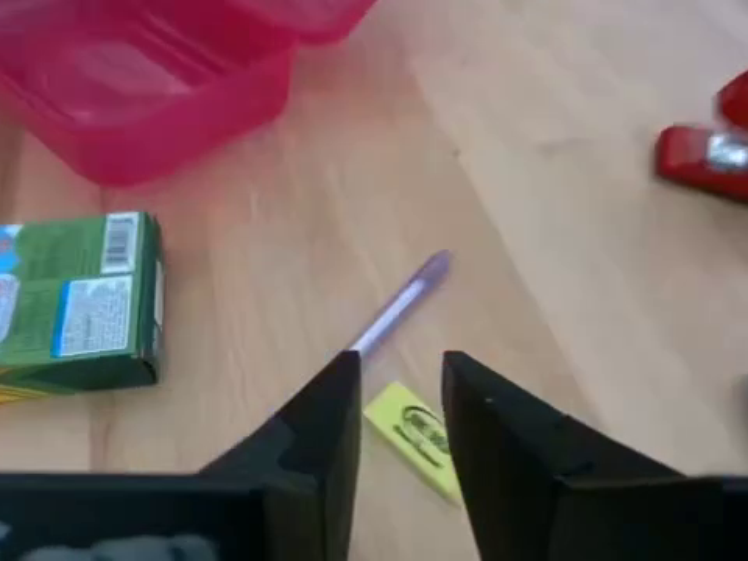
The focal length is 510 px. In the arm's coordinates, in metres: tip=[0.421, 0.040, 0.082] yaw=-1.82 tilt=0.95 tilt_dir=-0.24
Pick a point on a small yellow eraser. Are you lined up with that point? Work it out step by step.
Small yellow eraser: pixel (407, 432)
Going straight down, the gripper lands at: (384, 473)
Error right in the image ≈ 0.009 m
Error up in the image ≈ 0.014 m
Image right, in the arm's axes = (cos(yaw), sin(yaw)) = (cos(-1.82), sin(-1.82)) = (-0.247, -0.969)
Image up, in the arm's axes = (-sin(yaw), cos(yaw)) = (0.969, -0.247)
Move = error right × image right + error up × image up = 0.009 × (-0.247, -0.969) + 0.014 × (0.969, -0.247) = (0.011, -0.012) m
Target = tip + move = (0.421, 0.040) + (0.011, -0.012) = (0.432, 0.028) m
Distance to move = √(0.011² + (-0.012)²) = 0.016 m
Lined up (within 0.02 m)? 0.016 < 0.02, so yes
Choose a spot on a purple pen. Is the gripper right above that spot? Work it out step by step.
Purple pen: pixel (395, 317)
Going straight down, the gripper lands at: (384, 473)
Error right in the image ≈ 0.007 m
Error up in the image ≈ 0.066 m
Image right, in the arm's axes = (cos(yaw), sin(yaw)) = (cos(-1.82), sin(-1.82)) = (-0.247, -0.969)
Image up, in the arm's axes = (-sin(yaw), cos(yaw)) = (0.969, -0.247)
Move = error right × image right + error up × image up = 0.007 × (-0.247, -0.969) + 0.066 × (0.969, -0.247) = (0.062, -0.023) m
Target = tip + move = (0.421, 0.040) + (0.062, -0.023) = (0.483, 0.017) m
Distance to move = √(0.062² + (-0.023)²) = 0.066 m
Lined up (within 0.02 m)? 0.066 ≥ 0.02, so no
